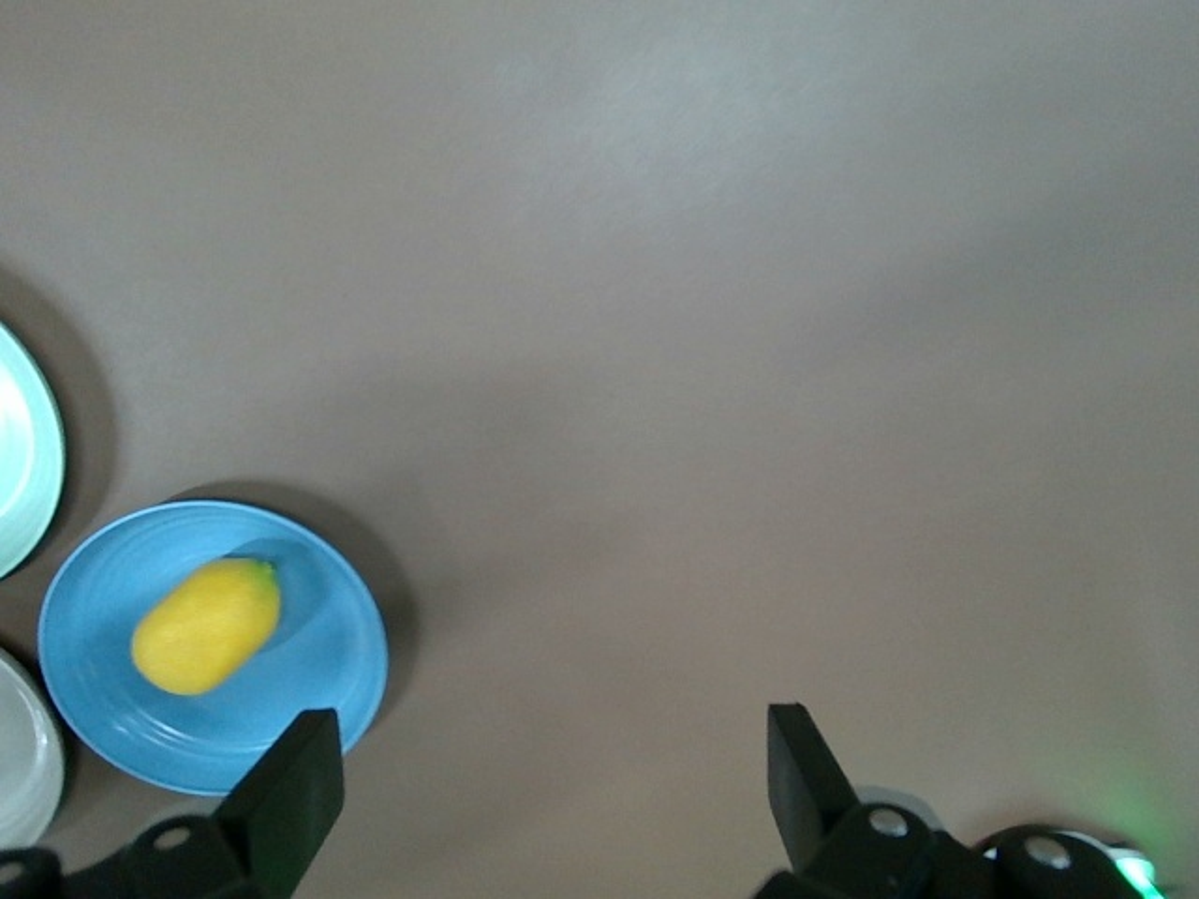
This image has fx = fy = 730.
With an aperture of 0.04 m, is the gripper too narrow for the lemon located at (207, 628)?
yes
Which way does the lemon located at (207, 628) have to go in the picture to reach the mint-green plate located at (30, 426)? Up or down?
up
